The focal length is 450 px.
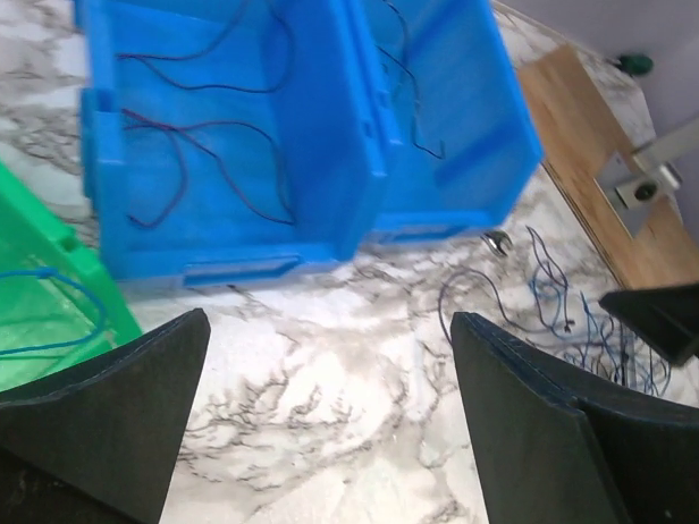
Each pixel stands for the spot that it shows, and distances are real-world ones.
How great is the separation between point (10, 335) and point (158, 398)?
19.2 centimetres

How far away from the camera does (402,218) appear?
0.33m

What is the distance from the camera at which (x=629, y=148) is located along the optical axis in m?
0.66

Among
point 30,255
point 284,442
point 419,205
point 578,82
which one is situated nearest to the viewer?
point 30,255

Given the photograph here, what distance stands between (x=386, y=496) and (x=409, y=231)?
7.84 inches

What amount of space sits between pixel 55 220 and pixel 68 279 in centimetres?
3.3

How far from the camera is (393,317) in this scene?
37.5 cm

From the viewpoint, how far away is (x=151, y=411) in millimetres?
104

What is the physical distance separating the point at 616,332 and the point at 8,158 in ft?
2.01

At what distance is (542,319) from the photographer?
18.59 inches

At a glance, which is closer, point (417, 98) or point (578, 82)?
point (417, 98)

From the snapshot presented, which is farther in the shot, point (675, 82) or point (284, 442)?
point (675, 82)

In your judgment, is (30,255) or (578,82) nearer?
(30,255)

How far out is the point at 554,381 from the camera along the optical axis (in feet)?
0.28

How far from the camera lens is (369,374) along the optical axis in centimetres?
34.8

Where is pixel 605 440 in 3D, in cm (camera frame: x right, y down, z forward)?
(3.6, 2.5, 6.2)

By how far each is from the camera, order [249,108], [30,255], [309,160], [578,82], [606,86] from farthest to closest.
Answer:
1. [606,86]
2. [578,82]
3. [249,108]
4. [309,160]
5. [30,255]

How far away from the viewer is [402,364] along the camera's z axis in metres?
0.37

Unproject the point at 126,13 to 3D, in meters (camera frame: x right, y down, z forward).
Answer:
(-0.165, -0.184, 0.329)

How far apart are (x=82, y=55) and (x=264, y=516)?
33.4cm

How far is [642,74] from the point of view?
0.79 metres

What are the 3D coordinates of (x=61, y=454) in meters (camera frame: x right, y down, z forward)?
(-0.048, 0.032, 0.073)
